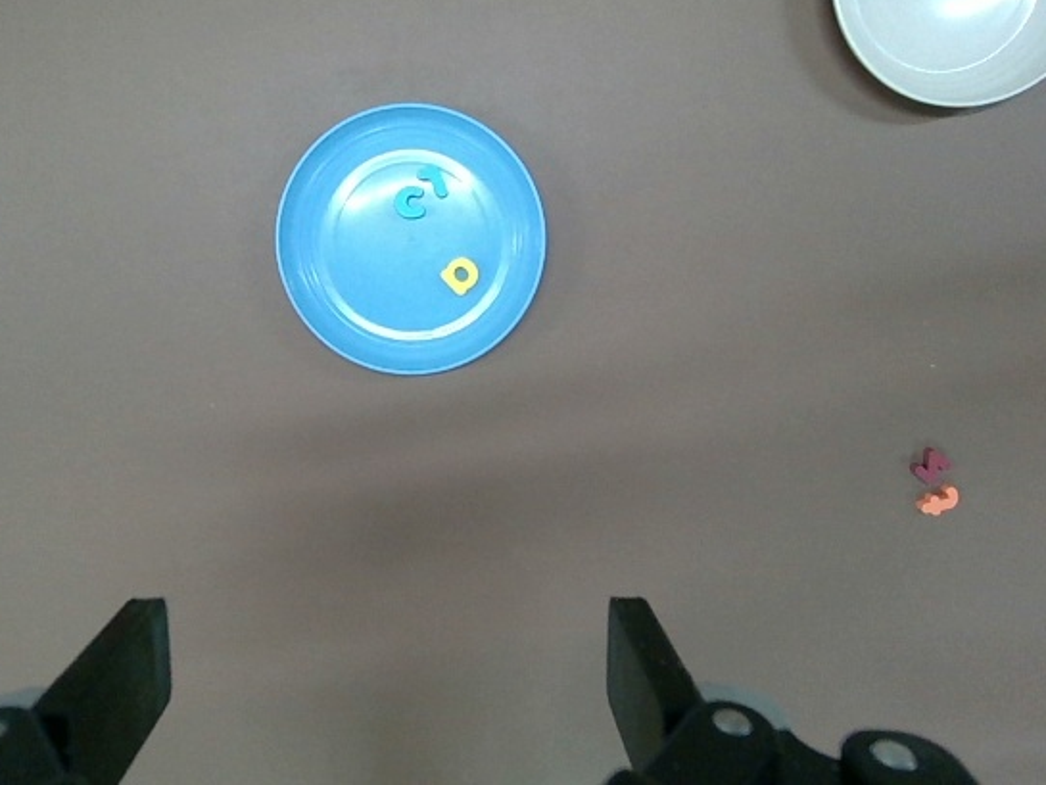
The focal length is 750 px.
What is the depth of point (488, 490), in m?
0.592
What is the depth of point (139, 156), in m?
0.558
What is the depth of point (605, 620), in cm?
60.7
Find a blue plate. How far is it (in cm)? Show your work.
Pixel: (413, 229)
Edges: (411, 104), (411, 373)
Size in the image = 373 − 104 = 269 px
True size ≈ 19.7 cm
Depth = focal length × true size ÷ size in the image = 750 × 19.7 ÷ 269 = 54.9 cm
